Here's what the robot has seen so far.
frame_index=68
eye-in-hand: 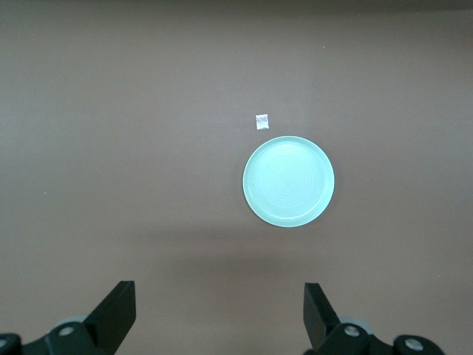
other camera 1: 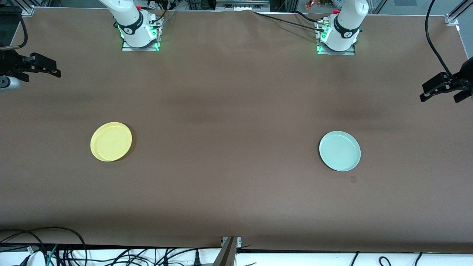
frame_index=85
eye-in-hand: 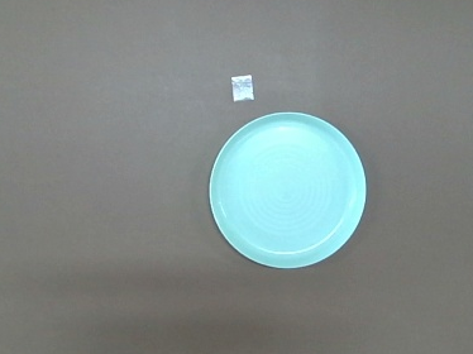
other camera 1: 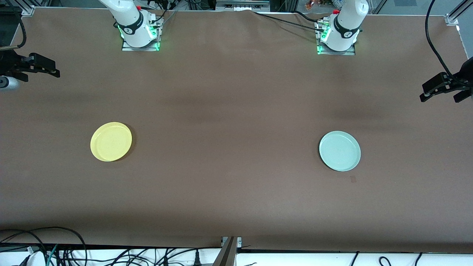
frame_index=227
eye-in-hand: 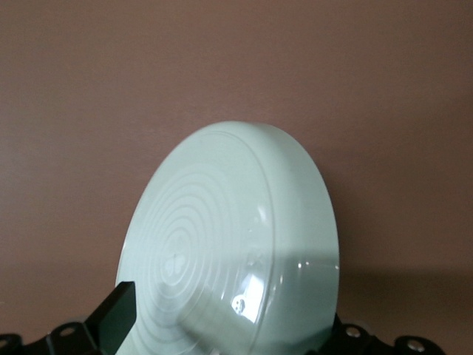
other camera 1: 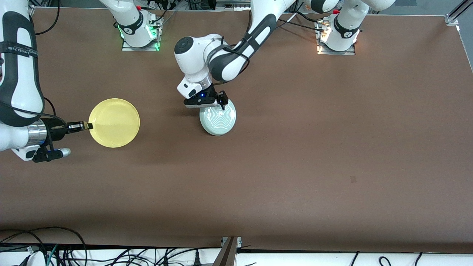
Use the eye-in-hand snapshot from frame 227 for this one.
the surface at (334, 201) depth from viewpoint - 21.9 cm
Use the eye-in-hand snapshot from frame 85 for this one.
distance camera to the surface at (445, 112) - 60.5 cm
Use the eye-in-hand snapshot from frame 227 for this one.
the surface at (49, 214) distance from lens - 26.4 cm
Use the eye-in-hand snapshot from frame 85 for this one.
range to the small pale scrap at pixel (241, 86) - 58.9 cm
